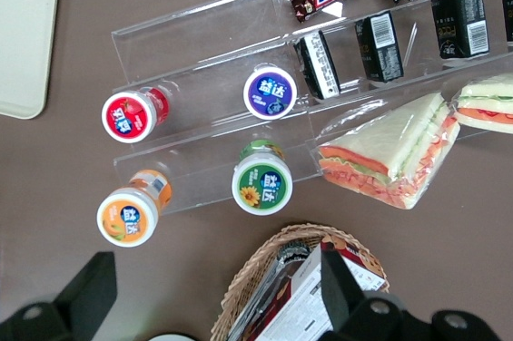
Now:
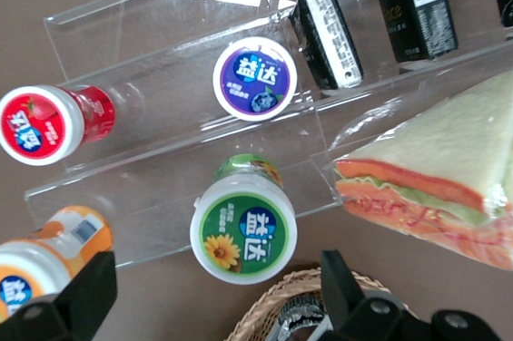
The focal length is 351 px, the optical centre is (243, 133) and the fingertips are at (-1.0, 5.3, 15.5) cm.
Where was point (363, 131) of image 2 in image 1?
[339, 126]
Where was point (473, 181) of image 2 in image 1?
[385, 161]
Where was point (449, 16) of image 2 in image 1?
[398, 55]
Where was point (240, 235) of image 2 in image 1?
[260, 187]
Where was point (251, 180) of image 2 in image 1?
[266, 156]
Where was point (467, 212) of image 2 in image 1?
[383, 178]
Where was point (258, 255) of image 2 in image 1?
[270, 198]
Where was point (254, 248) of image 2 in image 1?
[268, 195]
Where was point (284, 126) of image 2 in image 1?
[287, 122]
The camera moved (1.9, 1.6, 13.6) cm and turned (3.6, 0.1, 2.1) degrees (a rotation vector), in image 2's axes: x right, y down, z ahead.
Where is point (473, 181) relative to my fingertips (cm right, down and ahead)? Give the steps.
Same point in image 1: (385, 161)
Lens distortion: small
Without the rotation = (385, 161) rotated by (-3.6, -0.1, -2.1) degrees = (387, 178)
Disparity in x = 387 − 473 = -86 px
Pixels from centre = 387 − 243 = 144 px
Depth = (focal length × move right − pixels from centre × move ahead) ÷ disparity = (351 × 1.9 − 144 × 13.6) ÷ (-86) = (666.9 − 1958.4) ÷ (-86) = -1291.5 ÷ (-86) = 15.0 cm
Right of the camera = (x − centre x) × depth ÷ focal length = (473 − 243) × 15.0 ÷ 351 = 9.8 cm
Down from the camera = (y − centre y) × depth ÷ focal length = (181 − 133) × 15.0 ÷ 351 = 2.1 cm
From the fingertips = (right, down, depth) − fingertips = (9.8, 2.1, 15.0) − (-1.0, 5.3, 15.5) = (10.8, -3.2, -0.5) cm
Between the fingers? no
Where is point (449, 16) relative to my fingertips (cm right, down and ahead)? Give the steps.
Same point in image 1: (398, 55)
Lens distortion: small
Without the rotation = (398, 55) rotated by (-3.6, -0.1, -2.1) degrees = (393, 72)
Disparity in x = 393 − 449 = -56 px
Pixels from centre = 393 − 243 = 150 px
Depth = (focal length × move right − pixels from centre × move ahead) ÷ disparity = (351 × 1.9 − 150 × 13.6) ÷ (-56) = (666.9 − 2040) ÷ (-56) = -1373.1 ÷ (-56) = 24.5 cm
Right of the camera ≈ 14.6 cm
Down from the camera ≈ -8.3 cm
From the fingertips = (right, down, depth) − fingertips = (14.6, -8.3, 24.5) − (-1.0, 5.3, 15.5) = (15.6, -13.6, 9.0) cm
Between the fingers? no
